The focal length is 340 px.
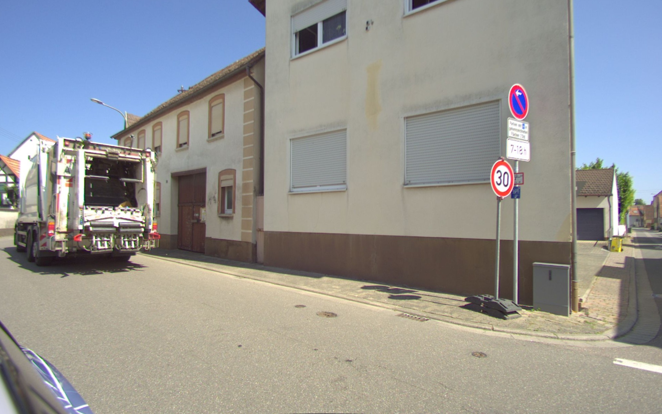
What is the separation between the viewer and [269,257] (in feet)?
32.9

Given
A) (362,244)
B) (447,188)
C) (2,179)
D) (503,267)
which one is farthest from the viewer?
(2,179)

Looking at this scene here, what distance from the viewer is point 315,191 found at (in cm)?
919

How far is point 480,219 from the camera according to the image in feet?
21.5

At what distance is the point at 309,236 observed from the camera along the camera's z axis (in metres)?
9.19

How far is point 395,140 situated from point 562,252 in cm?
378

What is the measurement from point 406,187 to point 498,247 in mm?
2145

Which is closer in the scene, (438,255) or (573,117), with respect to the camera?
(573,117)

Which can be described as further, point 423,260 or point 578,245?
point 423,260

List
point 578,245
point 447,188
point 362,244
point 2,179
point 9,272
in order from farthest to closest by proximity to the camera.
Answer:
point 2,179 > point 9,272 > point 362,244 > point 447,188 > point 578,245

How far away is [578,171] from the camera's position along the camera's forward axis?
585 cm

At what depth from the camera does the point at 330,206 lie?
8759 millimetres

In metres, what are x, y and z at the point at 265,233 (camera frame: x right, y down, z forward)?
(-1.86, 0.82, 10.62)

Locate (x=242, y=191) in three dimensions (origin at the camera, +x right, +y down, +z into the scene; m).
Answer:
(-2.71, -0.45, 11.21)

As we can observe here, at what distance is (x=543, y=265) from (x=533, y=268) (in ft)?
0.84

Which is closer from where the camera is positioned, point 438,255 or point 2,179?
point 438,255

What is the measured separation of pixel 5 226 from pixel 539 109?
32.7 meters

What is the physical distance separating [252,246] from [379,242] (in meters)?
4.55

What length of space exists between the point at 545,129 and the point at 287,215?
6.32 m

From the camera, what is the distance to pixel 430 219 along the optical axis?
23.5 feet

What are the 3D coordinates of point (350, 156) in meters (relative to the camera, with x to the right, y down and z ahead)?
(0.62, -1.18, 8.45)

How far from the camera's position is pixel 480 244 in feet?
21.6

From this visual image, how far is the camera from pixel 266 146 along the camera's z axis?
37.9 feet
